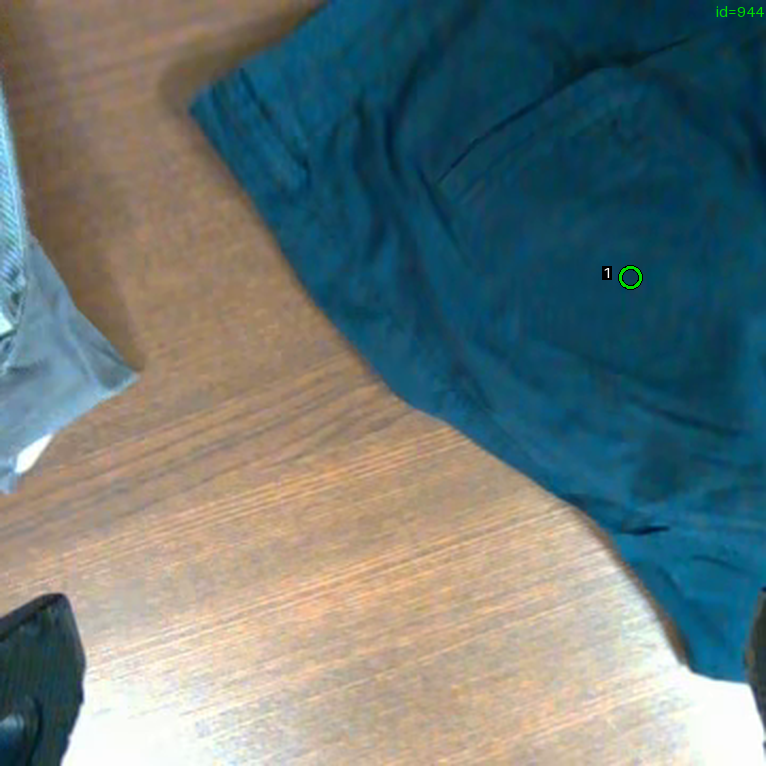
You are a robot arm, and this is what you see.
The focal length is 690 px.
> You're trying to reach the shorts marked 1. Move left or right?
right
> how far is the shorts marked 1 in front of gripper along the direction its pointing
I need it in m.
0.231 m
